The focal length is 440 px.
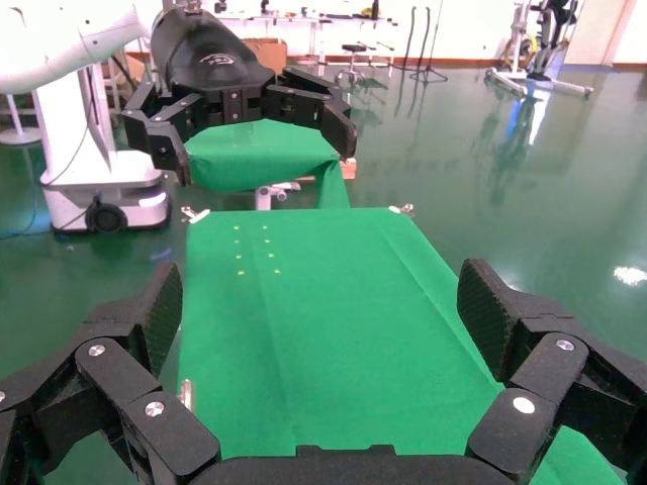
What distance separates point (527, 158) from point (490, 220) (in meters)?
0.983

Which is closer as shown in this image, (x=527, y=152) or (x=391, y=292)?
(x=391, y=292)

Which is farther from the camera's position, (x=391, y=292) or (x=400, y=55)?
(x=400, y=55)

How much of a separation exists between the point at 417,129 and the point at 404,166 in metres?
0.707

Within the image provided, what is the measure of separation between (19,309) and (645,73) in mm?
6451

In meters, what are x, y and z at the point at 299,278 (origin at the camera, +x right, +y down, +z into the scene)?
(-0.051, 0.075, 0.918)

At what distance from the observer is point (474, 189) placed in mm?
2749

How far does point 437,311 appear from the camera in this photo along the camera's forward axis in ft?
2.808

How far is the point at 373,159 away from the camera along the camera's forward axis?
3.060 meters

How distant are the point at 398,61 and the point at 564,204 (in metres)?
3.086

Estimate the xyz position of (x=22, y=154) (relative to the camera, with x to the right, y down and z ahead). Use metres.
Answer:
(-1.949, -0.575, 2.716)

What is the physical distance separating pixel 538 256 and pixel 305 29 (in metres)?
3.223

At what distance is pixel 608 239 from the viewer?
7.658 feet

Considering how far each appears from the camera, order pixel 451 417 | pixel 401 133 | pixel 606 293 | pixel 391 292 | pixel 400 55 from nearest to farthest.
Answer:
pixel 451 417, pixel 391 292, pixel 606 293, pixel 401 133, pixel 400 55

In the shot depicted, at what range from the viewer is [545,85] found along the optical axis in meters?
4.770

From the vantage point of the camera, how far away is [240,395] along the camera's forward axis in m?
0.652

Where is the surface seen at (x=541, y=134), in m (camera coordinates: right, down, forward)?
(1.697, -0.842, 3.563)

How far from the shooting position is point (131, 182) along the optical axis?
1936 millimetres

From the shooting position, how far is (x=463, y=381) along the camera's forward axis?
0.717 meters

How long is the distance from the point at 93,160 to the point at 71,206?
240 mm

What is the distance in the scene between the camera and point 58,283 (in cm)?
170.8

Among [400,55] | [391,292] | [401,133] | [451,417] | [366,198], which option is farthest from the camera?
[400,55]
